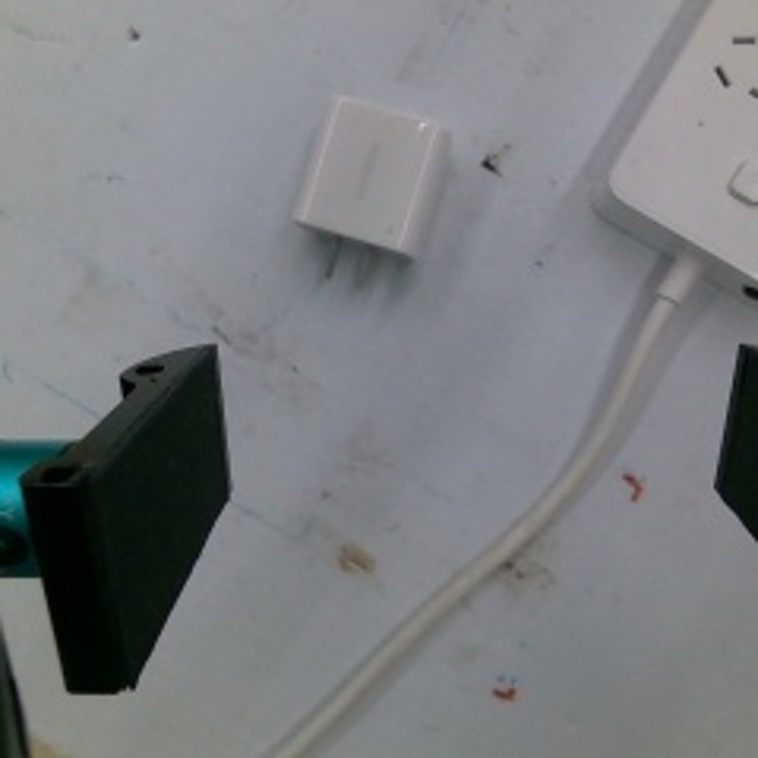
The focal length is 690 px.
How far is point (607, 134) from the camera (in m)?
0.262
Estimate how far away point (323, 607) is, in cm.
27.6
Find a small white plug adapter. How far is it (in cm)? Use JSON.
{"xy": [371, 178], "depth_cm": 25.0}
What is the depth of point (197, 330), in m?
0.277
